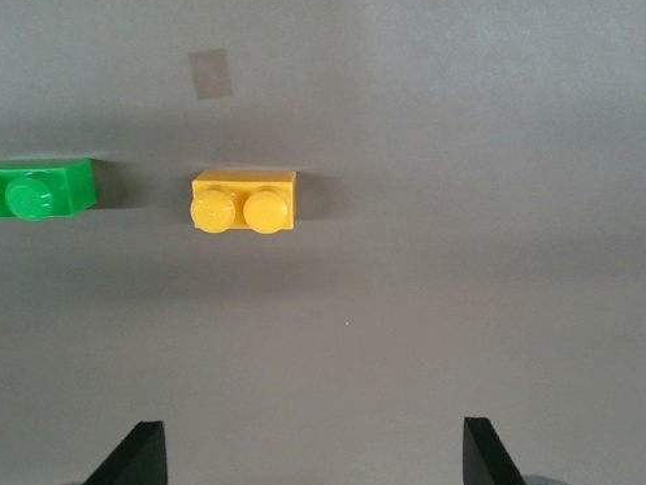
fingers -> the green two-stud brick at x=20, y=191: lateral, vertical, depth? [centimetres] 17.8 cm left, 7.8 cm up, 12.9 cm forward.
